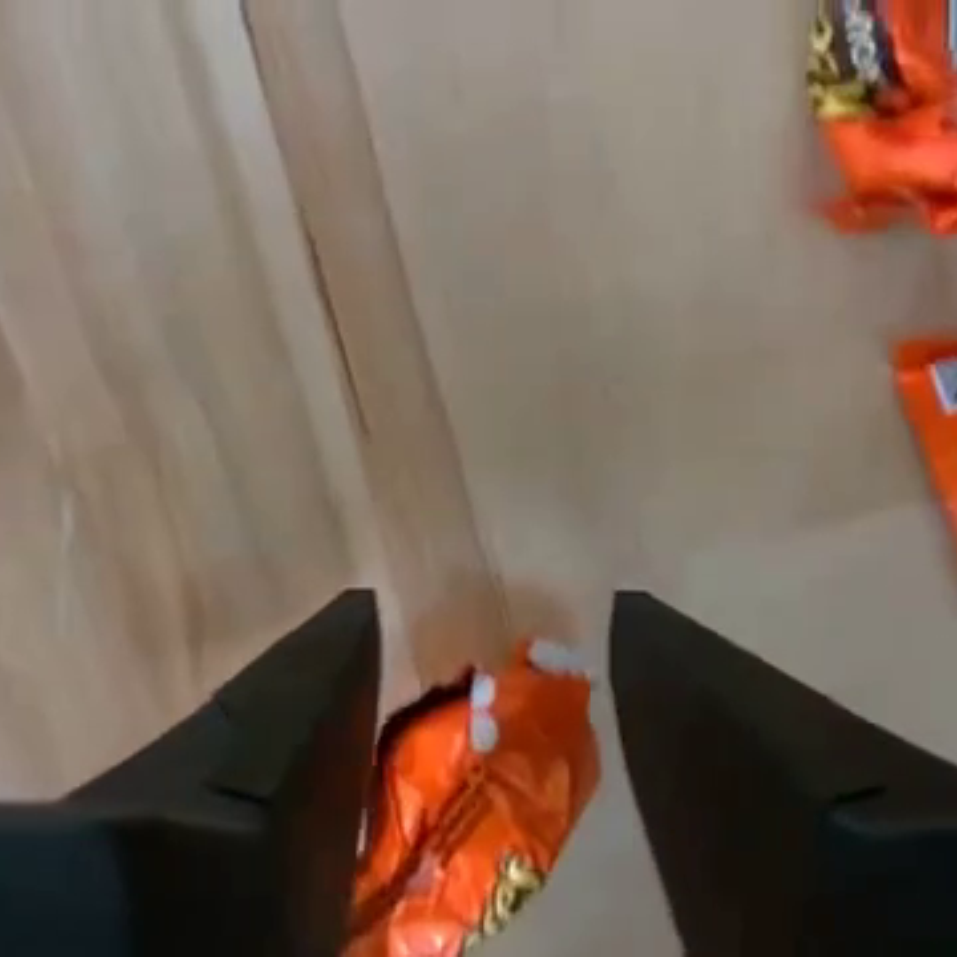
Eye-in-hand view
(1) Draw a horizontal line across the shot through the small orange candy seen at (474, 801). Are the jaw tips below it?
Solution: Nope.
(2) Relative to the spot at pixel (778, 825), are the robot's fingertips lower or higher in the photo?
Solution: The robot's fingertips are higher in the photo.
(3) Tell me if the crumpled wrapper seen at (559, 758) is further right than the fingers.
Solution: yep
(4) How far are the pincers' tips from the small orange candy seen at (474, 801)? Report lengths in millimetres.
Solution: 37 mm in a straight line.
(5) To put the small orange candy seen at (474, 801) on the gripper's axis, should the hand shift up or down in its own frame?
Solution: Move the gripper down.
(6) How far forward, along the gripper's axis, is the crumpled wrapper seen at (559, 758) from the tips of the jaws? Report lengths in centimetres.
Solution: 1.7 cm ahead.
